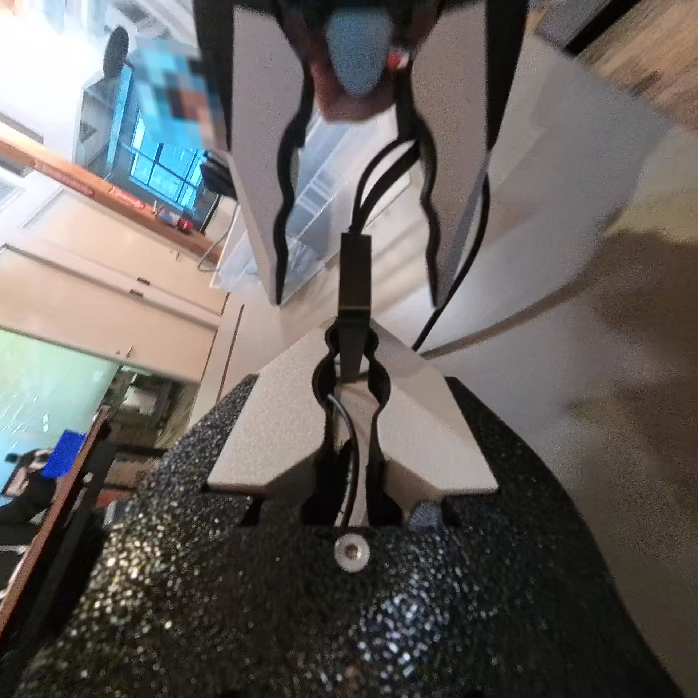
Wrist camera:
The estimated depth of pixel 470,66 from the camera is 9.8 cm.
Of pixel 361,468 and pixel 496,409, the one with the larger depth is pixel 361,468.
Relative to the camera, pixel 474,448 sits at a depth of 7.2 cm.
